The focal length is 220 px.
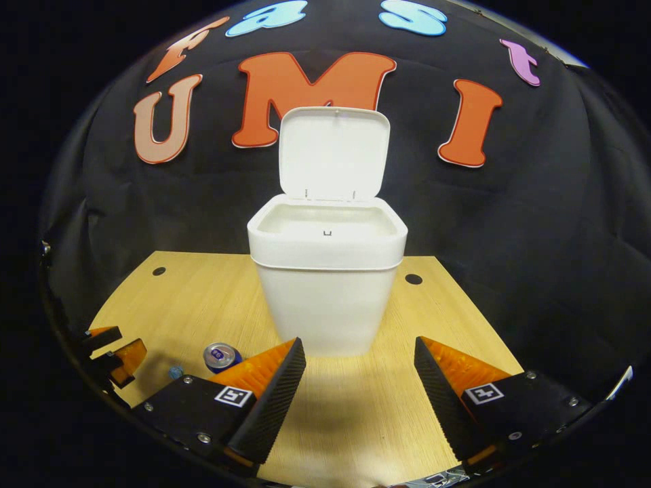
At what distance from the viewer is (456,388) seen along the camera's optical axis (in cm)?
6.5

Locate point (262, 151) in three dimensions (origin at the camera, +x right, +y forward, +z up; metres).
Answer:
(-0.151, 0.450, 0.241)

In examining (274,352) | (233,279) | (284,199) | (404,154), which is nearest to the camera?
(274,352)

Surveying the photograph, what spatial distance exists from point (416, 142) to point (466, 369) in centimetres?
51.3

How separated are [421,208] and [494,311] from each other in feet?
1.84

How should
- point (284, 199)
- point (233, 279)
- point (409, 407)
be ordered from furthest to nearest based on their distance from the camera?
point (233, 279)
point (284, 199)
point (409, 407)

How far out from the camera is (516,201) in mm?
470

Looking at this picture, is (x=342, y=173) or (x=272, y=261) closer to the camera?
(x=272, y=261)

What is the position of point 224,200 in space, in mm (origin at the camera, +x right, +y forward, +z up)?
(-281, 546, 134)

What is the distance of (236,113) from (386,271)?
1.591ft

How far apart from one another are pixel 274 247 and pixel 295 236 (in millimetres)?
26

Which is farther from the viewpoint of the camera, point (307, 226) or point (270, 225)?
point (307, 226)

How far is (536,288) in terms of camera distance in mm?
460

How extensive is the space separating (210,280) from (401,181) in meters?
0.60

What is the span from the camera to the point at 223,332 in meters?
0.39

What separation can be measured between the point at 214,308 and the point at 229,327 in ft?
0.27

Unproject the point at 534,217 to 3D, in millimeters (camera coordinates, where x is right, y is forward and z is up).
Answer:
(632, 431, 101)

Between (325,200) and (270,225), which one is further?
(325,200)

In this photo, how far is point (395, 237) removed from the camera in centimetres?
22.6

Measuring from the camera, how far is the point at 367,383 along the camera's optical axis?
29.0cm

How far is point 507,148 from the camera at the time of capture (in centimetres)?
39.0

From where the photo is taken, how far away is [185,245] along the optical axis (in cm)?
66.4

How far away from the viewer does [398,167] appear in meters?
0.48
